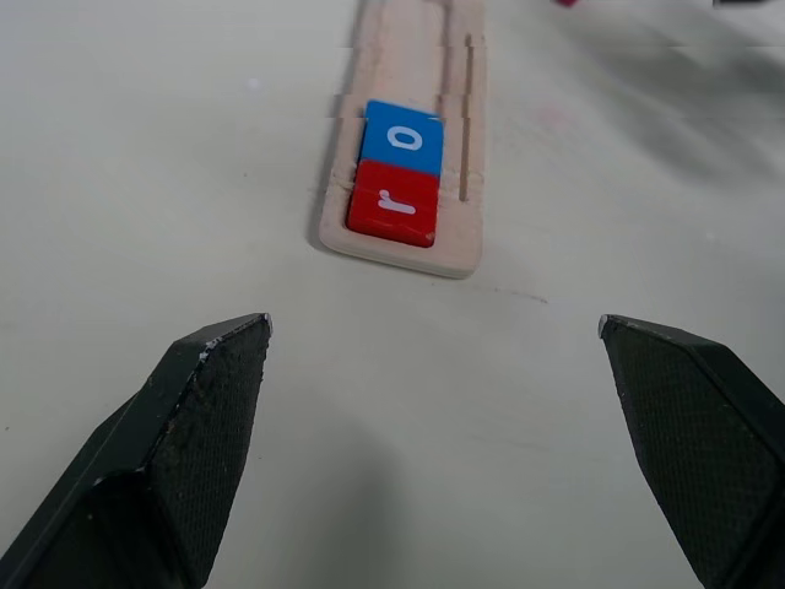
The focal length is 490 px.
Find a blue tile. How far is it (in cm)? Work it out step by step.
Location: (405, 138)
Edge pixels: (365, 129), (442, 145)
Size in the image = √((442 − 365)² + (145 − 129)²) = 79 px
Real size ≈ 3.1 cm
Distance = focal length × real size ÷ size in the image = 490 × 3.1 ÷ 79 = 19.2 cm
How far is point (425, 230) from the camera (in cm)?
16.8
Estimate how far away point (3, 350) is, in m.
0.12
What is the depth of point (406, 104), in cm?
20.5
